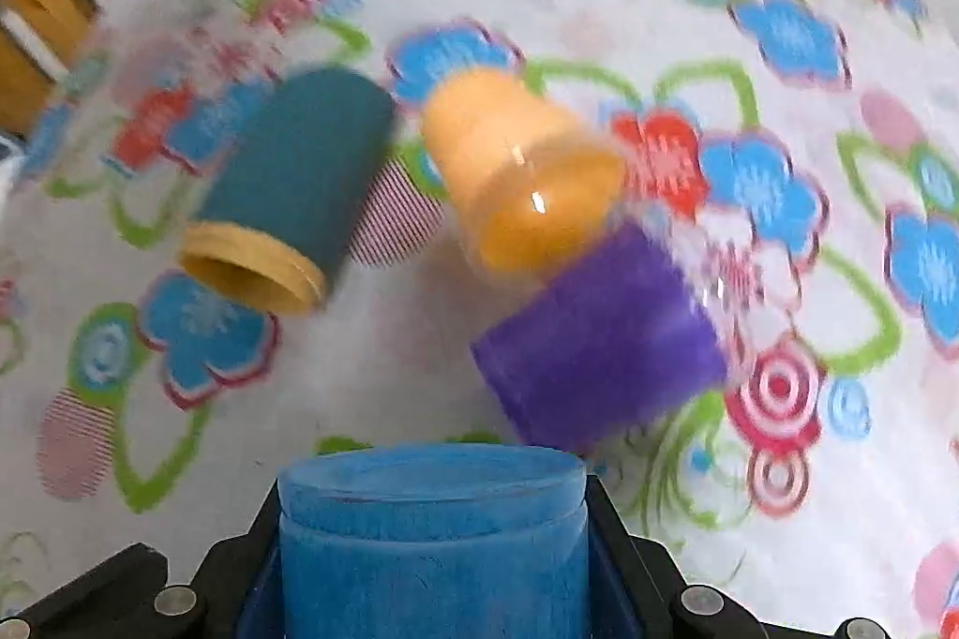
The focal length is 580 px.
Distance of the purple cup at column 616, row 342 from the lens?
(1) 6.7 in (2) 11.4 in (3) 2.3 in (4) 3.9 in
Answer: 1
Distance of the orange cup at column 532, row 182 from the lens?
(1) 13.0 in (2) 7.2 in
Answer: 2
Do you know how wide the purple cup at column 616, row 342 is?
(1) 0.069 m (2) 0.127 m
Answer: 1
